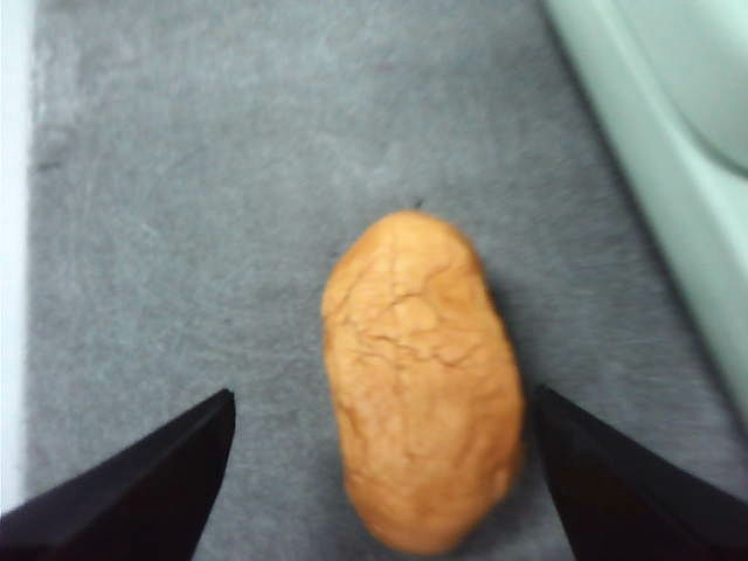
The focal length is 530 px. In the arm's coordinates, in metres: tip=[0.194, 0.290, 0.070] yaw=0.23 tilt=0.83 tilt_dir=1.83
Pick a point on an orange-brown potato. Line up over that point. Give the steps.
Orange-brown potato: pixel (423, 374)
Spot straight below the gripper: (387, 406)
Gap right in the image ≈ 0.008 m
Gap up in the image ≈ 0.007 m
Image right, in the arm's axes = (cos(yaw), sin(yaw)) = (cos(0.23), sin(0.23)) = (0.974, 0.228)
Image up, in the arm's axes = (-sin(yaw), cos(yaw)) = (-0.228, 0.974)
Move = gap right × image right + gap up × image up = 0.008 × (0.974, 0.228) + 0.007 × (-0.228, 0.974) = (0.006, 0.009) m
Goal = tip + move = (0.194, 0.290) + (0.006, 0.009) = (0.200, 0.299) m
Length of the move = √(0.006² + 0.009²) = 0.011 m
Lined up before the move (within 0.02 m)? 0.011 < 0.02, so yes
